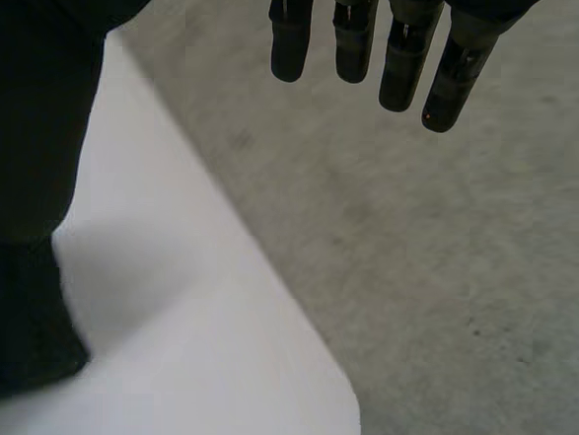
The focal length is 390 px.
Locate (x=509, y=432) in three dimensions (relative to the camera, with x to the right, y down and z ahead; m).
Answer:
(0.338, 0.331, 0.604)

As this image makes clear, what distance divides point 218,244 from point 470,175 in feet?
1.162

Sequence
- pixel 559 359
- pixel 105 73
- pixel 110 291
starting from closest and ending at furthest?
pixel 110 291
pixel 105 73
pixel 559 359

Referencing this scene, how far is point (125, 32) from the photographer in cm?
58.0

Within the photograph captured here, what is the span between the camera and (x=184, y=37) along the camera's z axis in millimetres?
568

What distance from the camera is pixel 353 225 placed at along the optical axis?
0.583m

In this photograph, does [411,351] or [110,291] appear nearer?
[110,291]

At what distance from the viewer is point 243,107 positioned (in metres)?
0.573

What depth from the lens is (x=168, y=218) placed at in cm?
41.2

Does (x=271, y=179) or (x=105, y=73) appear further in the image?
(x=271, y=179)

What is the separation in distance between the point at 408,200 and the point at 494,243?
132 millimetres

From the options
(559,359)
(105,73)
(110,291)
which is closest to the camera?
(110,291)

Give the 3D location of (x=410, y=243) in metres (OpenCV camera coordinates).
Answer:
(0.177, 0.037, 0.573)

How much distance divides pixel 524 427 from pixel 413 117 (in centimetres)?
49.6

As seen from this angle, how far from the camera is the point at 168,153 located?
1.650 feet

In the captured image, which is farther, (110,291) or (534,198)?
(534,198)

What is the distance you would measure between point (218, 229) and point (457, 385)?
0.439 meters

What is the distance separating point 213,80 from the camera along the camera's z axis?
0.573m

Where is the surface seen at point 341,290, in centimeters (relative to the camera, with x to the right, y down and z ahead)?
(8.1, 11.3, 60.7)

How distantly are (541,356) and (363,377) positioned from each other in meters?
0.259

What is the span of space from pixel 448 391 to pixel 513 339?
0.417 feet

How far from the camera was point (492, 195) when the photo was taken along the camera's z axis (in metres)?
0.539

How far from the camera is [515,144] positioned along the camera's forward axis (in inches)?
20.53
